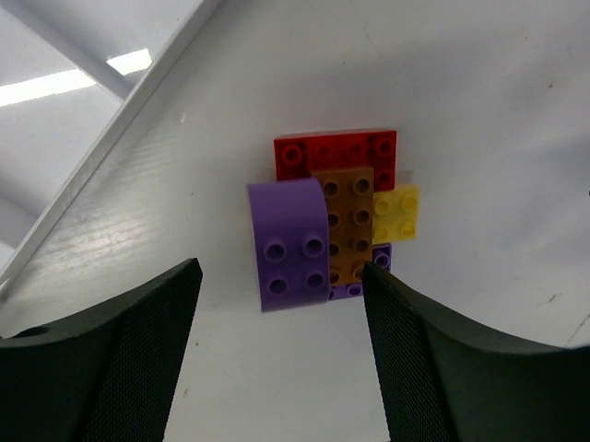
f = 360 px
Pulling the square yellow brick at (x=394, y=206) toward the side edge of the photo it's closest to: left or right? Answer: Right
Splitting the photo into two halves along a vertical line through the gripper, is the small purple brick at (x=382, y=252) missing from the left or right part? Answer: Left
